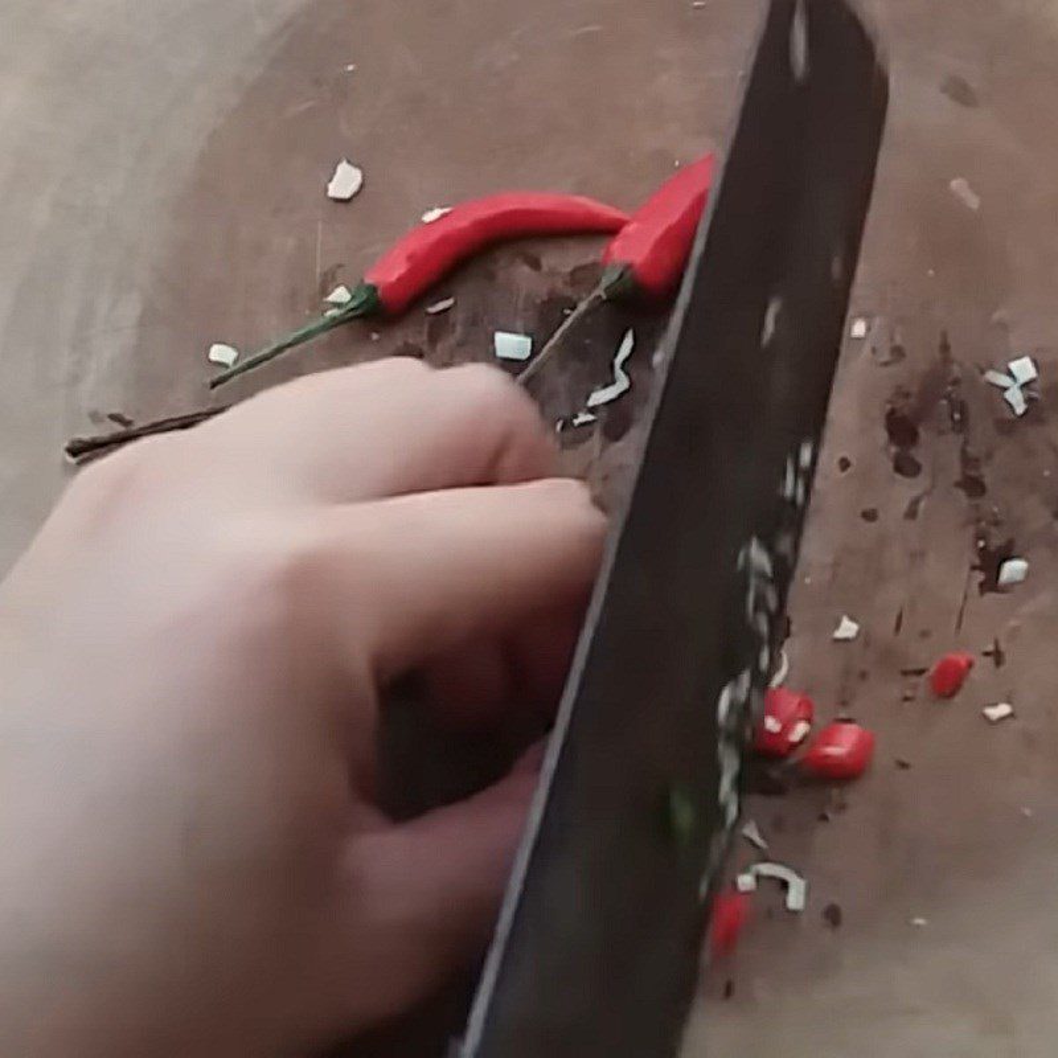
[INFO] camera depth of the green chili stem at column 304, row 333: 0.55 meters
[INFO] depth of the white vegetable scrap at column 618, row 374: 0.54 meters
[INFO] range offset the surface at column 773, row 721 behind the surface at column 467, row 833: 0.08 meters
[INFO] the red chili pepper at column 447, row 254 range from camera: 0.55 meters
[INFO] distance from camera to the chopped chili piece at column 840, row 751: 0.51 meters
[INFO] measured distance the white vegetable scrap at column 618, row 374 to the chopped chili piece at column 840, row 751: 0.08 meters
[INFO] the surface at column 829, row 790 distance from lens: 0.52 meters
[INFO] the surface at column 16, row 454 z distance from camera: 0.55 meters
